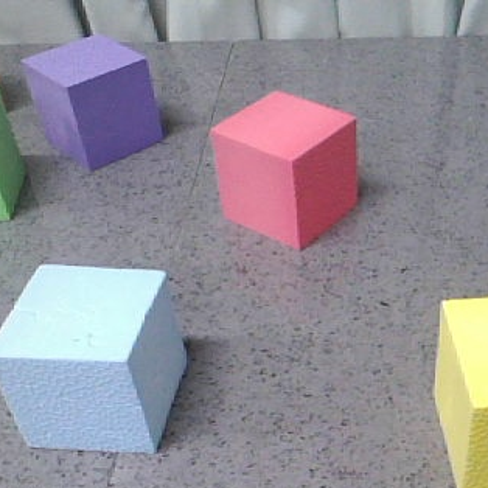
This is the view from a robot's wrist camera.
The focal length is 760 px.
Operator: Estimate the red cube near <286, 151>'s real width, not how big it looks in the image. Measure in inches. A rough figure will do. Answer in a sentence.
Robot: Side to side, the width of the red cube near <286, 151> is about 3 in.
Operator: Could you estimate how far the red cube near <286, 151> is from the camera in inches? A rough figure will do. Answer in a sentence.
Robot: The depth of the red cube near <286, 151> is 17 in.
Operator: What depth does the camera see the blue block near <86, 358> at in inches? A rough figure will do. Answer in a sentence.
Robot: The distance from the camera to the blue block near <86, 358> is 12 in.
